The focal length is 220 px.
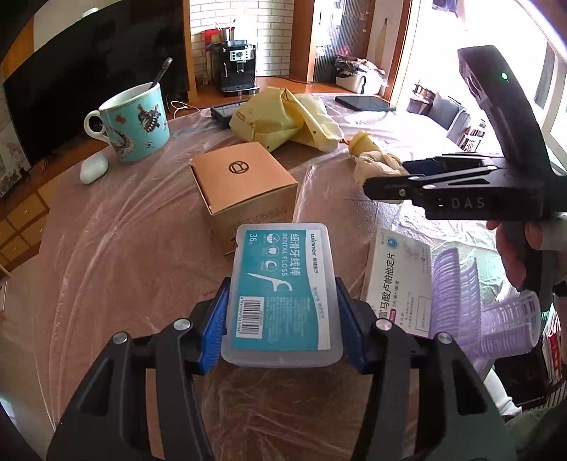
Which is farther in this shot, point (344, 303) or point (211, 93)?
point (211, 93)

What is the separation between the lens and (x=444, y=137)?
1.118 feet

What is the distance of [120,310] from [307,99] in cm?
29.3

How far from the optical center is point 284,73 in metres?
1.479

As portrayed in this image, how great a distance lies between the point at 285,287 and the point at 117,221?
167 millimetres

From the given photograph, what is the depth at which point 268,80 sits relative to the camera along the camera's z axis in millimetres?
1344

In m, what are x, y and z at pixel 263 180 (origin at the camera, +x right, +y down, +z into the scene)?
(-0.011, -0.031, 0.130)

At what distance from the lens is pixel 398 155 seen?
251 millimetres

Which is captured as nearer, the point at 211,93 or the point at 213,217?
the point at 213,217

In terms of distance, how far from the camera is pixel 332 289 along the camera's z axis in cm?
10.4

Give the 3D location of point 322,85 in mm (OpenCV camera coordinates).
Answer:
(303, -1075, 1337)

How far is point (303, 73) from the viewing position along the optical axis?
1.335 metres

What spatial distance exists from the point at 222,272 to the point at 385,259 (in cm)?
11.0

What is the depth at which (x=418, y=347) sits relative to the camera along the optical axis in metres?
0.064

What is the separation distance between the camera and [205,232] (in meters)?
0.159

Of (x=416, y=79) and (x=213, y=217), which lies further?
(x=416, y=79)

